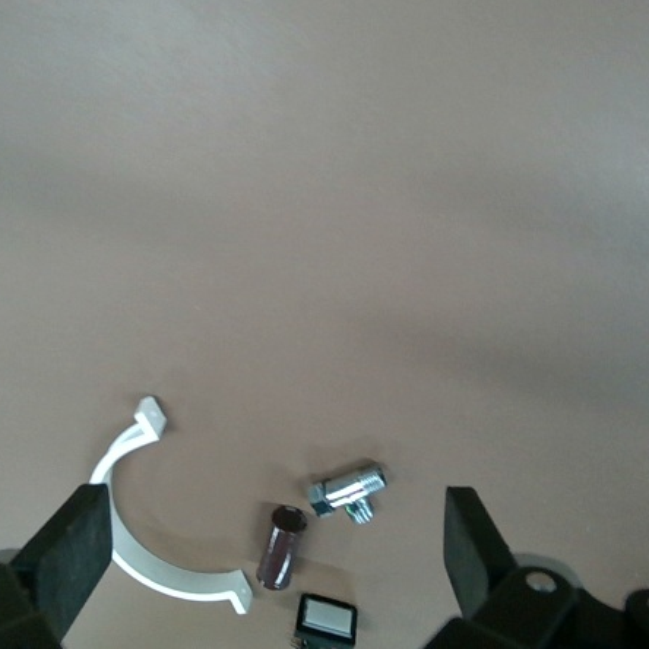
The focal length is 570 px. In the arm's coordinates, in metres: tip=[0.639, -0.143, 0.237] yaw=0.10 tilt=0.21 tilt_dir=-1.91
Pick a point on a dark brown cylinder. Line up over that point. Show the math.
Dark brown cylinder: at (274, 572)
Going straight down, the gripper lands at: (329, 296)
Error right in the picture ≈ -0.044 m
Error up in the picture ≈ -0.221 m
Picture right, in the arm's axes = (cos(yaw), sin(yaw)) = (cos(0.10), sin(0.10)) = (0.995, 0.100)
Picture up, in the arm's axes = (-sin(yaw), cos(yaw)) = (-0.100, 0.995)
Move = error right * picture right + error up * picture up = -0.044 * (0.995, 0.100) + (-0.221) * (-0.100, 0.995) = (-0.022, -0.224) m
New position = tip + move = (0.639, -0.143) + (-0.022, -0.224) = (0.617, -0.367) m
Length of the move = sqrt((-0.022)^2 + (-0.224)^2) = 0.225 m
Lined up before the move (within 0.02 m)? 0.225 >= 0.02, so no
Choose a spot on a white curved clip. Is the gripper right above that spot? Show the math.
White curved clip: at (177, 582)
Going straight down, the gripper lands at: (329, 296)
Error right in the picture ≈ -0.130 m
Error up in the picture ≈ -0.250 m
Picture right, in the arm's axes = (cos(yaw), sin(yaw)) = (cos(0.10), sin(0.10)) = (0.995, 0.100)
Picture up, in the arm's axes = (-sin(yaw), cos(yaw)) = (-0.100, 0.995)
Move = error right * picture right + error up * picture up = -0.130 * (0.995, 0.100) + (-0.250) * (-0.100, 0.995) = (-0.104, -0.262) m
New position = tip + move = (0.639, -0.143) + (-0.104, -0.262) = (0.535, -0.405) m
Length of the move = sqrt((-0.104)^2 + (-0.262)^2) = 0.282 m
Lined up (within 0.02 m)? 0.282 >= 0.02, so no
